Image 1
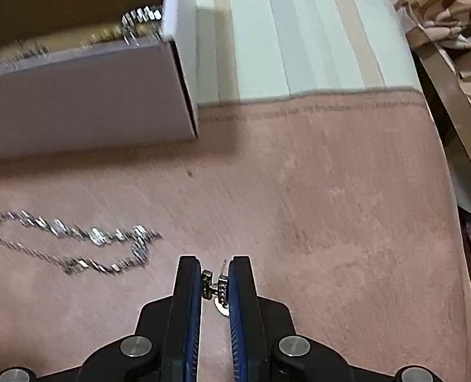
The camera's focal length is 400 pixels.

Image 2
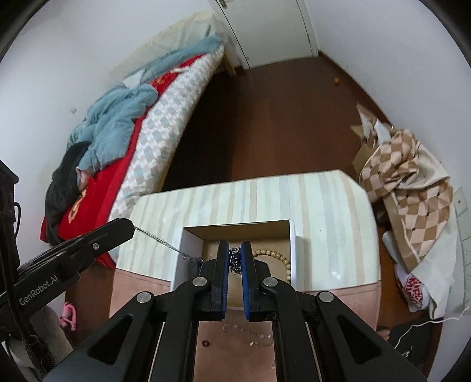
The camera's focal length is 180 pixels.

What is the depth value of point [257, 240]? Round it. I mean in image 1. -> 18cm
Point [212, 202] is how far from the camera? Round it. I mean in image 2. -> 39cm
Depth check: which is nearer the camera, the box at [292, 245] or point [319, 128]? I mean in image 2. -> the box at [292, 245]
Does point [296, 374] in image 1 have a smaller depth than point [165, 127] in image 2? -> yes
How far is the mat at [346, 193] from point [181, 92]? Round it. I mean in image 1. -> 9cm
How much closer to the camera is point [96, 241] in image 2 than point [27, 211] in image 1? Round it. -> 9cm
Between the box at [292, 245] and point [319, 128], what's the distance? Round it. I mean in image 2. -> 98cm
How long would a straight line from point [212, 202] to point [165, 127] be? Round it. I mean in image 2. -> 47cm
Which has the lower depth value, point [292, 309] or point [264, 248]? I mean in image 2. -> point [292, 309]
